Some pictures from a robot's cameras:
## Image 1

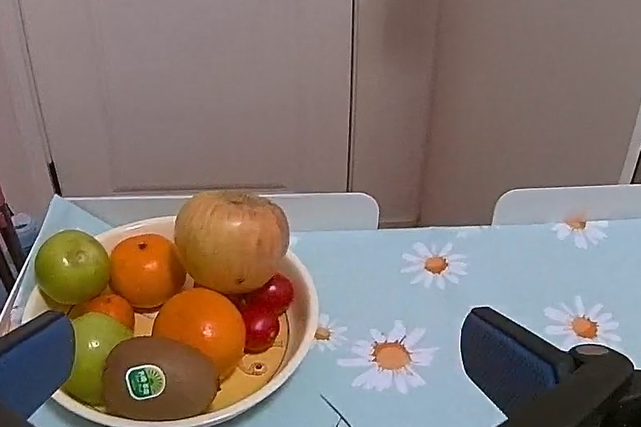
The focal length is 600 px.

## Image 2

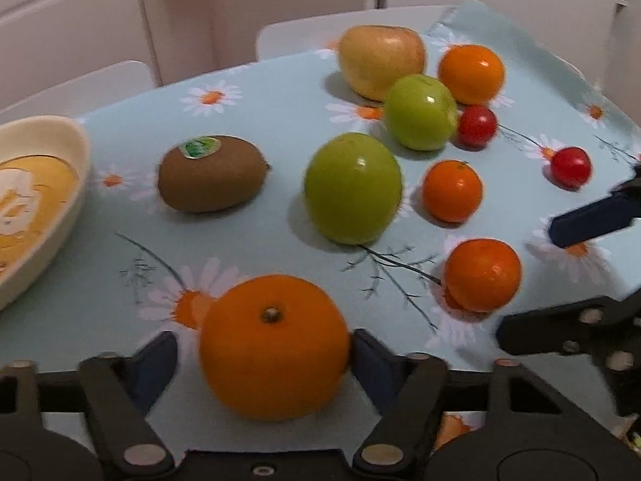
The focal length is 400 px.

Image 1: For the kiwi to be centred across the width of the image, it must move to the right.
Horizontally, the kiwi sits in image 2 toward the left.
